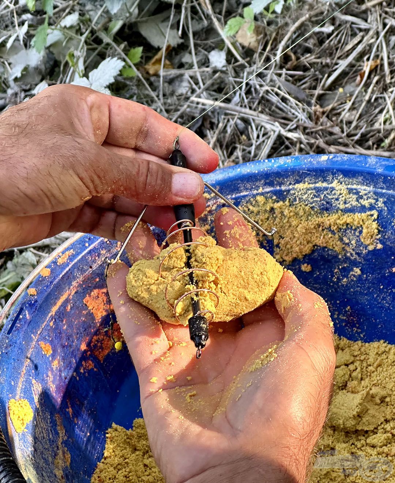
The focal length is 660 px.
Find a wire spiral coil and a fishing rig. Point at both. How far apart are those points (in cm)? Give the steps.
Wire spiral coil: at (188, 271), depth ~ 40.0 cm
Fishing rig: at (190, 270), depth ~ 39.6 cm
Offset in the image plane ~ 0.2 cm
Depth offset = 40.0 - 39.6 = 0.4 cm
Straight-line distance = sqrt(offset in the image plane**2 + depth offset**2) = sqrt(0.2**2 + 0.4**2) = 0.4 cm
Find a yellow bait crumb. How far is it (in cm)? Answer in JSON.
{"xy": [229, 281], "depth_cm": 41.1}
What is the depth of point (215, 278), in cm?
41.1
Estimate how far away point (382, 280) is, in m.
0.46
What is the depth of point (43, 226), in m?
0.43
